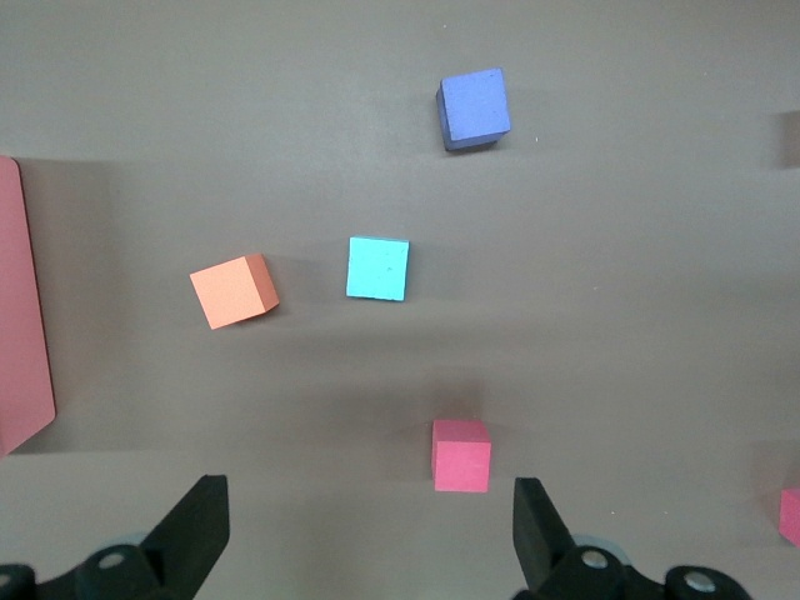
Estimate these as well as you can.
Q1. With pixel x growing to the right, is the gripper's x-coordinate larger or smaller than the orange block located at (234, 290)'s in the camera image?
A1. larger

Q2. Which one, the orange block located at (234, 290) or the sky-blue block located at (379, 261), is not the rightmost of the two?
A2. the orange block

